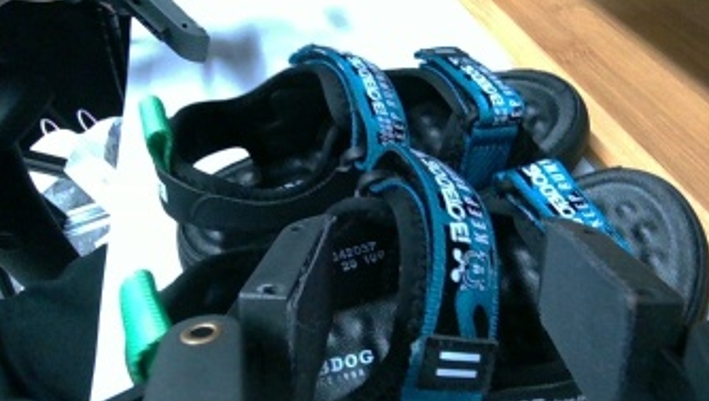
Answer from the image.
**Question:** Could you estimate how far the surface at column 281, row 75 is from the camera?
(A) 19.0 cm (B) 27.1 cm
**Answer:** A

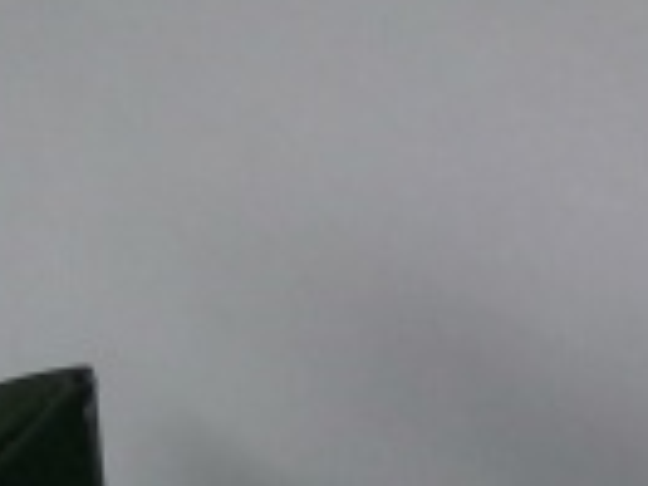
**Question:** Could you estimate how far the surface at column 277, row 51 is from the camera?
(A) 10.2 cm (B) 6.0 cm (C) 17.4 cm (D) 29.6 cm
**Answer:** C

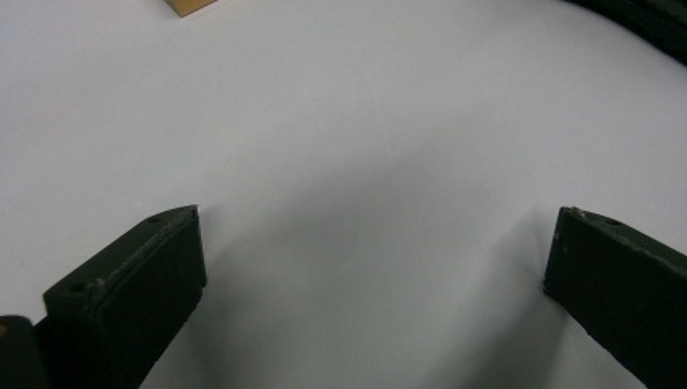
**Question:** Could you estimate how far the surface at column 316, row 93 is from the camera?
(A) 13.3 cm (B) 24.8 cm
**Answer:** A

